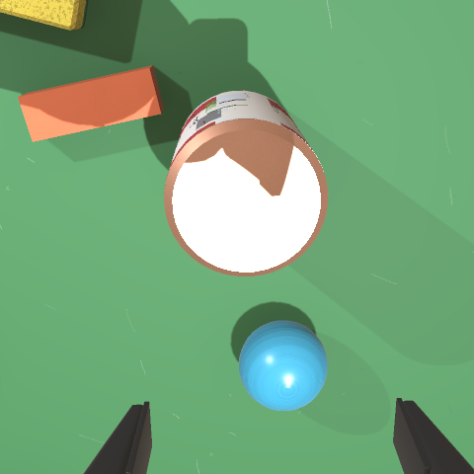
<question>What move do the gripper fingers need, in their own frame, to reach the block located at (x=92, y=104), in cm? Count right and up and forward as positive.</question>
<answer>[-9.1, +5.0, +22.3]</answer>
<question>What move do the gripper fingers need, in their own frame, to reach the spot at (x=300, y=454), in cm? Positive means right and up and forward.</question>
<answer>[+3.3, -20.7, +25.0]</answer>
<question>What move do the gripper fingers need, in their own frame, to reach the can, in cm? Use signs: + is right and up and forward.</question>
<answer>[-0.7, +2.5, +13.6]</answer>
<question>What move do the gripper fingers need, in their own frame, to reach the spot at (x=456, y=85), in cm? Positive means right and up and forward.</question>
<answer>[+12.1, +5.8, +25.0]</answer>
